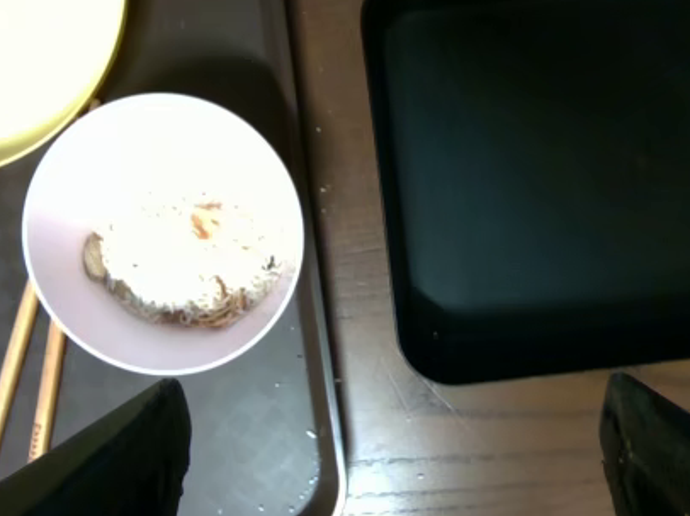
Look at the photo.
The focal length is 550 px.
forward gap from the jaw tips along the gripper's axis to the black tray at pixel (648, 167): 7.7 inches
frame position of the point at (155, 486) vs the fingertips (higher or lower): lower
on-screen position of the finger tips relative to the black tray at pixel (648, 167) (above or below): below
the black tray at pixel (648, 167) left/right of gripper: right
